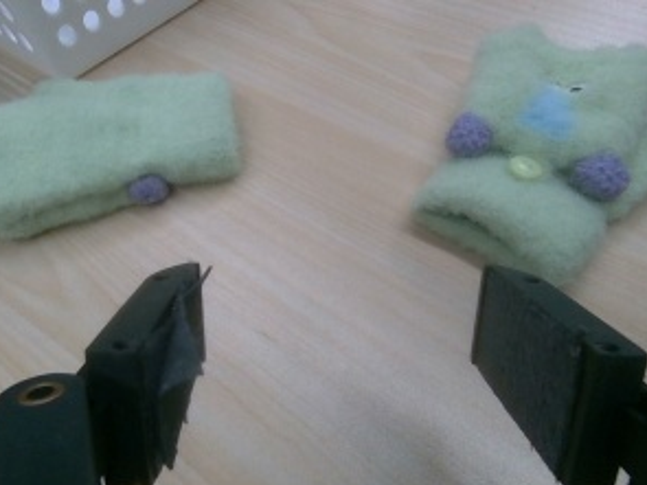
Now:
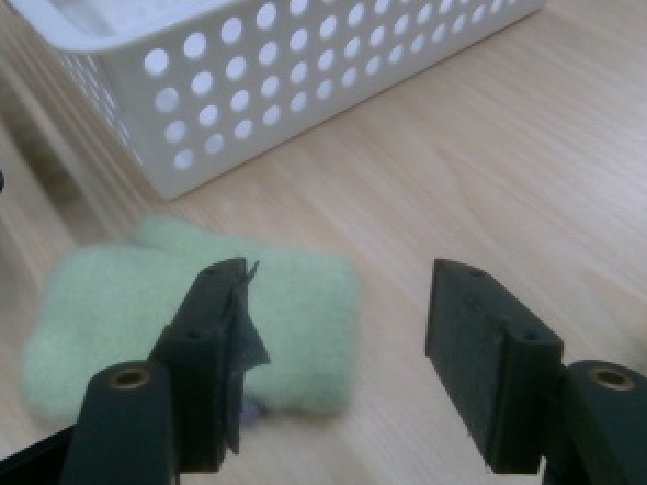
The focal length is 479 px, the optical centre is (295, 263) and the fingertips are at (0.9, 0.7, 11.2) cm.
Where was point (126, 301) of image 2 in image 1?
[33, 127]
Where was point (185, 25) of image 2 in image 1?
out of view
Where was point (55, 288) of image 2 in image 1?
out of view
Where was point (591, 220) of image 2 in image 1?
[421, 22]
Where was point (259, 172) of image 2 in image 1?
[142, 50]
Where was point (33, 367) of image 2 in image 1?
out of view
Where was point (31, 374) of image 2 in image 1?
out of view
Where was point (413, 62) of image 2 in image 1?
out of view
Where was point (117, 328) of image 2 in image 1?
[28, 144]
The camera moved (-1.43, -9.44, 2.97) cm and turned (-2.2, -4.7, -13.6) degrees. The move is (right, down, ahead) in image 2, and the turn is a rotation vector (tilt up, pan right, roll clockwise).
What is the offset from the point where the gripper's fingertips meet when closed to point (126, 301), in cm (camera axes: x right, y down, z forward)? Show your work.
In image 1: (33, 127)
Lens distortion: small
With the camera's turn undone = (33, 127) rotated by (2.2, 4.7, 13.6) degrees = (118, 60)
Parallax in y = 60 − 301 = -241 px
Pixels from centre = 60 − 263 = -203 px
Depth = (focal length × move down − pixels from centre × move ahead) ÷ parallax = (479 × (-9.44) − (-203) × 2.97) ÷ (-241) = (-4521.76 − (-602.91)) ÷ (-241) = -3918.85 ÷ (-241) = 16.3 cm
Right of the camera = (x − centre x) × depth ÷ focal length = (126 − 295) × 16.3 ÷ 479 = -5.8 cm
Down from the camera = (y − centre y) × depth ÷ focal length = (301 − 263) × 16.3 ÷ 479 = 1.3 cm
From the fingertips = (right, down, depth) − fingertips = (-5.8, 1.3, 16.3) − (0.9, 0.7, 11.2) = (-6.7, 0.6, 5.1) cm
Between the fingers? no
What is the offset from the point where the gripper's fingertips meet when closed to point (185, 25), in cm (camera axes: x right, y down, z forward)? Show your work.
In image 1: out of view, so can't triangulate
Depth ≈ 15.0 cm
Right of the camera = (x − centre x) × depth ÷ focal length = (185 − 295) × 15.0 ÷ 479 = -3.4 cm
Down from the camera = (y − centre y) × depth ÷ focal length = (25 − 263) × 15.0 ÷ 479 = -7.5 cm
From the fingertips = (right, down, depth) − fingertips = (-3.4, -7.5, 15.0) − (0.9, 0.7, 11.2) = (-4.3, -8.2, 3.8) cm
Between the fingers? no
